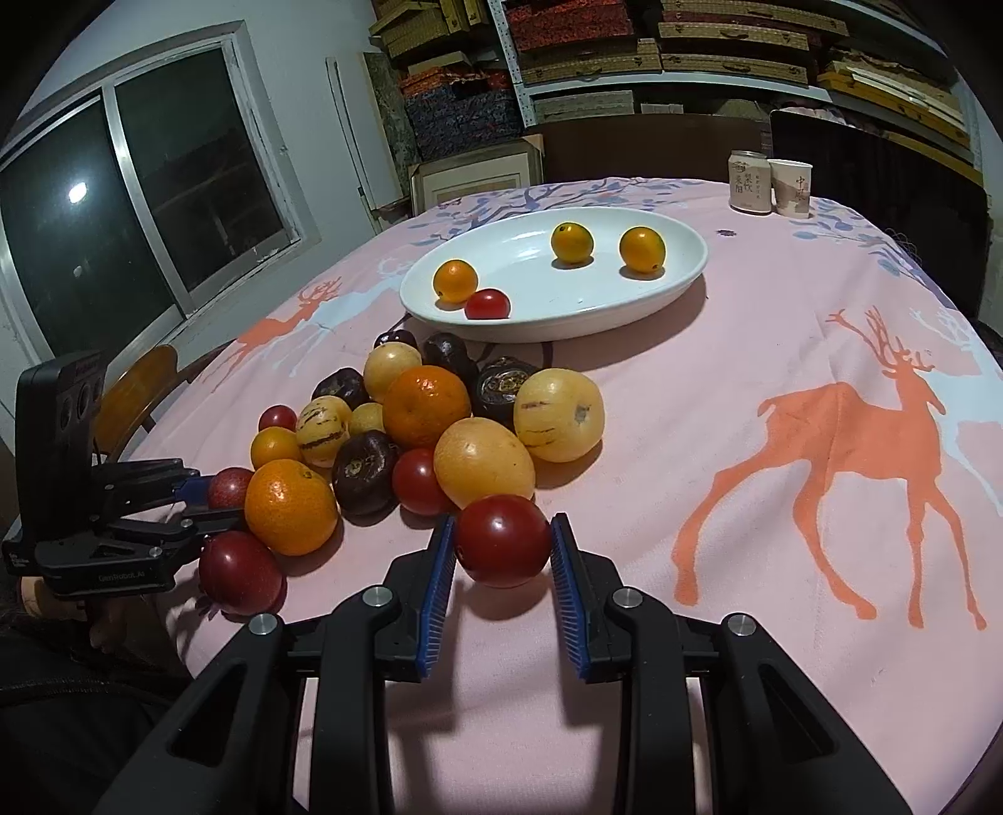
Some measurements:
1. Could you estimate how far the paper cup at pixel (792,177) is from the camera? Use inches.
About 13.0 in.
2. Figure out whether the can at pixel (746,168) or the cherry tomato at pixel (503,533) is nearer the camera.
The cherry tomato.
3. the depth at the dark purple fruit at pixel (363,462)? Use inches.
About 6.8 in.
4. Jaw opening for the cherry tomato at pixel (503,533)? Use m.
About 0.028 m.
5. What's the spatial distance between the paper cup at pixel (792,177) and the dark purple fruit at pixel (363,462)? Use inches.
About 23.9 in.
